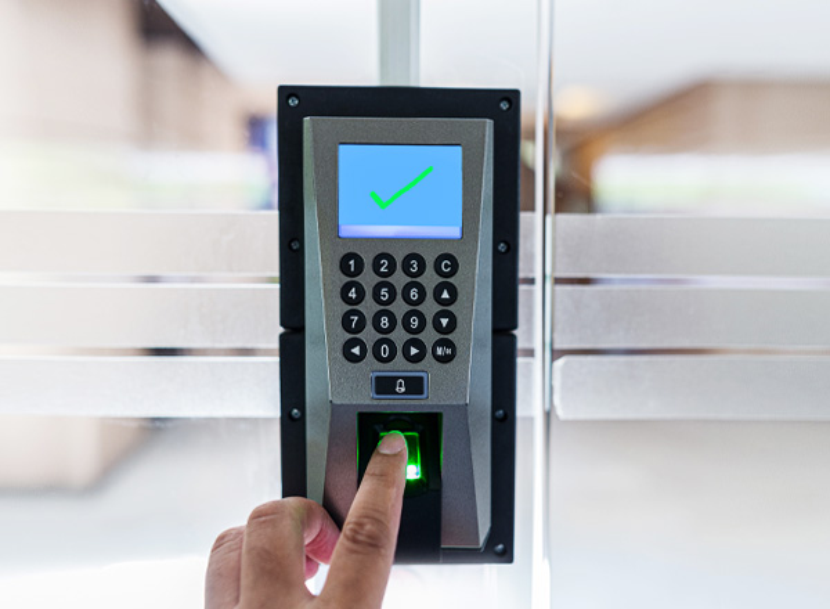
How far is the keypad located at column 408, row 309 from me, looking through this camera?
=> It's roughly 29.2 cm from the lens.
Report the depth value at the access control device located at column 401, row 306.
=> It's 29.2 cm away.
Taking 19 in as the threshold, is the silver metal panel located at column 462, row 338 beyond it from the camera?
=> No
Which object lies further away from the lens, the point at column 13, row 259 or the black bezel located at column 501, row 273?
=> I'd go with the point at column 13, row 259.
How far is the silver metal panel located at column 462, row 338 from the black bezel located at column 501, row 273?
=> Best guess: 3.6 cm.
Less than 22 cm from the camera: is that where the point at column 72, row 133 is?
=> No
